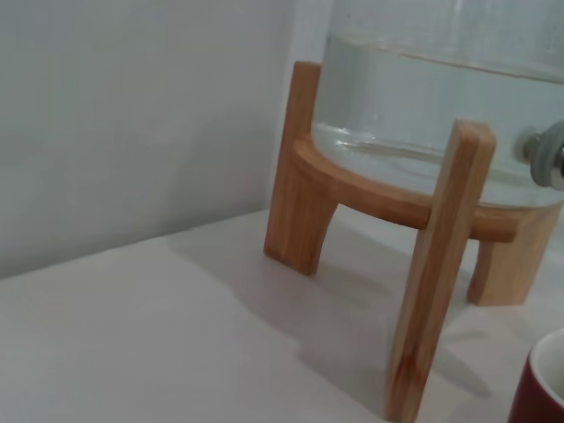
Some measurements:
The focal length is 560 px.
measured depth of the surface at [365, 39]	275 mm
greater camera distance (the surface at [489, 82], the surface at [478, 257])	the surface at [478, 257]
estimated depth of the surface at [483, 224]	254 mm
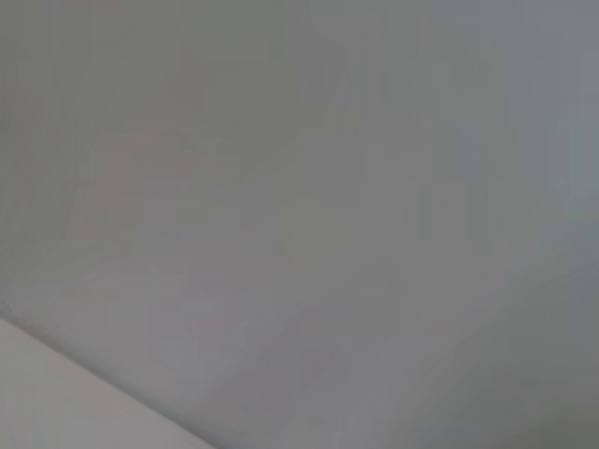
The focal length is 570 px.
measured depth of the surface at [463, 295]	517 mm
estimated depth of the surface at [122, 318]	479 mm
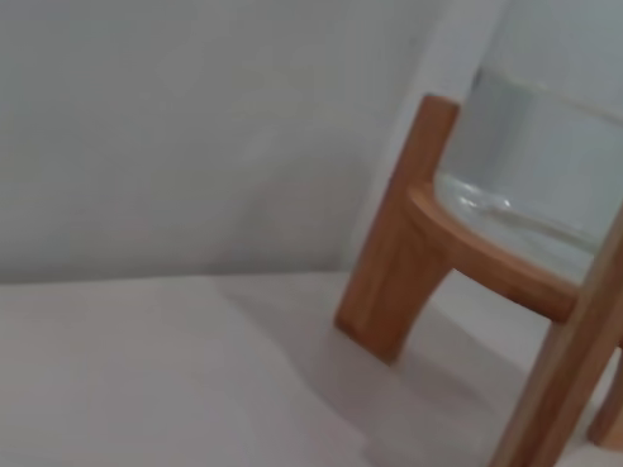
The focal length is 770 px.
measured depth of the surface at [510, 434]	295 mm
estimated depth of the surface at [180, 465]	281 mm
